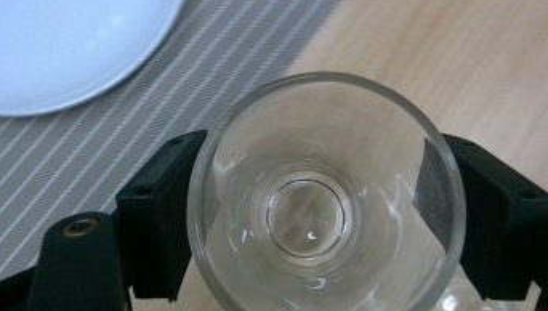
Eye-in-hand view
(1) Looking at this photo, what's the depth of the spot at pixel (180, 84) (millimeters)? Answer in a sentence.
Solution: From the viewpoint of this photo, the spot at pixel (180, 84) is 230 mm away.
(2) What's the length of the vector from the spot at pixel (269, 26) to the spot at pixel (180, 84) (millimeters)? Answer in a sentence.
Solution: As the crow flies, the spot at pixel (269, 26) to the spot at pixel (180, 84) is 72 mm.
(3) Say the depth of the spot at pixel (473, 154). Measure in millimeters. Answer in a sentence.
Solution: The z-distance from the camera to the spot at pixel (473, 154) is 85 mm.
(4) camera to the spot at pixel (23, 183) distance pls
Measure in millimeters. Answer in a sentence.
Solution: The spot at pixel (23, 183) has a depth from the camera of 224 mm.
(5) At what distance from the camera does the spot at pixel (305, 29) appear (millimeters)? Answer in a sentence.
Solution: Relative to the camera, the spot at pixel (305, 29) sits at a depth of 232 mm.
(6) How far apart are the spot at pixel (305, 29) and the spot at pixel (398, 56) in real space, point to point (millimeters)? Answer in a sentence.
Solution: Taking depth into account, the spot at pixel (305, 29) and the spot at pixel (398, 56) are 65 mm apart.
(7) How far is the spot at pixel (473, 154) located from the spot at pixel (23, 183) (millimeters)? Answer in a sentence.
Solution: A string stretched from the spot at pixel (473, 154) to the spot at pixel (23, 183) would measure 251 mm.
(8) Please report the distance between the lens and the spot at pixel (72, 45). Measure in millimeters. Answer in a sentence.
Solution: The spot at pixel (72, 45) sits 233 mm from the camera.
